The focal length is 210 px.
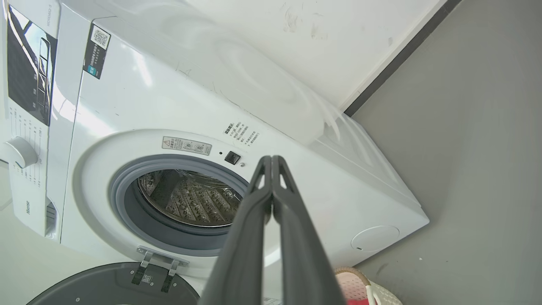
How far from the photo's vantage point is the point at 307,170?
373 millimetres

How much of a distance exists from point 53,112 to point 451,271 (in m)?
0.786

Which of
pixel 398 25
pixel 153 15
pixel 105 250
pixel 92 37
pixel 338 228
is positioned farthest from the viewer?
pixel 398 25

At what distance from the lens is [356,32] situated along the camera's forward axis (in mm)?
799

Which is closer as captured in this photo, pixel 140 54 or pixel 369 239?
pixel 140 54

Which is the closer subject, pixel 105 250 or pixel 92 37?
pixel 92 37

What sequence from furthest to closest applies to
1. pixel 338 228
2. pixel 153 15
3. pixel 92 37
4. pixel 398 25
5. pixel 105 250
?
pixel 398 25 > pixel 105 250 > pixel 338 228 > pixel 153 15 > pixel 92 37

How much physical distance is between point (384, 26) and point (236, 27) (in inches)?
22.41

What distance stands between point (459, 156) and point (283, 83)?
1.616 feet

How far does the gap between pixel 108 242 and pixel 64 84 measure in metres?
0.419

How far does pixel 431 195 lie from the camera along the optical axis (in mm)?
515

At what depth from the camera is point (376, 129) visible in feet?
2.621

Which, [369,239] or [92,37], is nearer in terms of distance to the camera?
[92,37]

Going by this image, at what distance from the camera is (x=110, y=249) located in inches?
20.76

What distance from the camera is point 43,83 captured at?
288 mm

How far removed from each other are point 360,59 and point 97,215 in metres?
1.023

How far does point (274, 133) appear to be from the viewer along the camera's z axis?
13.01 inches

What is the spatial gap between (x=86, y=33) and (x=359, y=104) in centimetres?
95.5

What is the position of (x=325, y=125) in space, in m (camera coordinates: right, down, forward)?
(0.148, -0.067, 0.547)

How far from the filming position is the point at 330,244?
51.2 cm

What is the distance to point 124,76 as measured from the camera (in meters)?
0.279

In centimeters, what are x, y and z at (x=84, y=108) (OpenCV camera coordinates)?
(-27.8, -6.4, 30.6)

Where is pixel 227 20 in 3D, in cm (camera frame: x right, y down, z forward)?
(-16.2, -50.3, 79.3)
